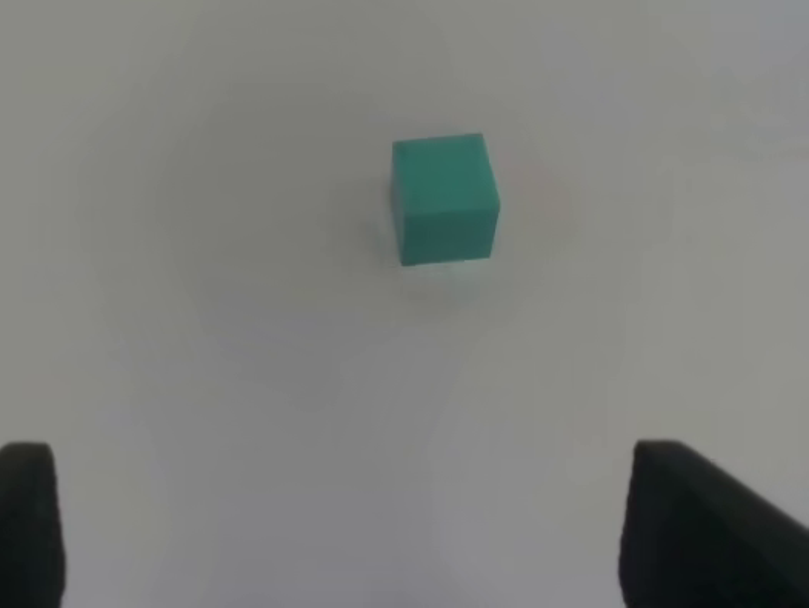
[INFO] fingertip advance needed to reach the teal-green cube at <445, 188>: 0.260 meters.
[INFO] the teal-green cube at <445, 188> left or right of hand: Right.
